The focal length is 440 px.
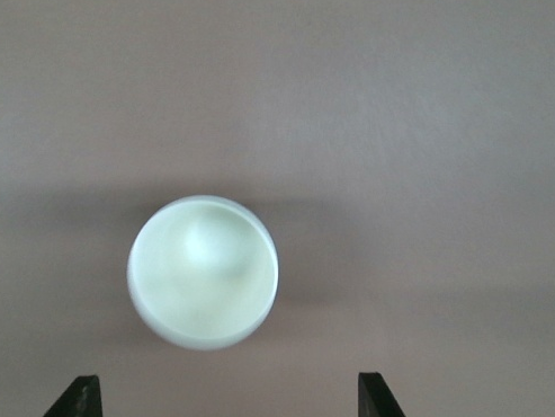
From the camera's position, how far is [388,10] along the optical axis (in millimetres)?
282

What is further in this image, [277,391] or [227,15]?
[277,391]

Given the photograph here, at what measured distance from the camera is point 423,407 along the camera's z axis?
303mm

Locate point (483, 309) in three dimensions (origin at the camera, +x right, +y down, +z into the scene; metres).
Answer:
(0.139, 0.068, 0.297)

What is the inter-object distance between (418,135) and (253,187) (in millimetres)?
112

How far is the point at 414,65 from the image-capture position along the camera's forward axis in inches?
11.19

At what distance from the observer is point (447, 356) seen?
300 millimetres

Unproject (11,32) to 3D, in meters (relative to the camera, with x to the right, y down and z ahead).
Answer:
(-0.178, -0.118, 0.284)

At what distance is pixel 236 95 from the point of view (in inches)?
11.28

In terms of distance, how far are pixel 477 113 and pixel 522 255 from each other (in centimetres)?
9.9

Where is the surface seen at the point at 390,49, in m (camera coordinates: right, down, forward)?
(0.071, -0.102, 0.283)

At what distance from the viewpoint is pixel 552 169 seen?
0.948ft

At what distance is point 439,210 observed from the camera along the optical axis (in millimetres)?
292

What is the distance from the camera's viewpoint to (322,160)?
0.290 metres

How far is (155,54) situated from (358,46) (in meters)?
0.132

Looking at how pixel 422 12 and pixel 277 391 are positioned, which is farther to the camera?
pixel 277 391

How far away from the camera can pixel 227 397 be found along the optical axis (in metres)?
0.304

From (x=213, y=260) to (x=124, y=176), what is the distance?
84mm

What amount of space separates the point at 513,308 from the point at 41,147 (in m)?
0.339
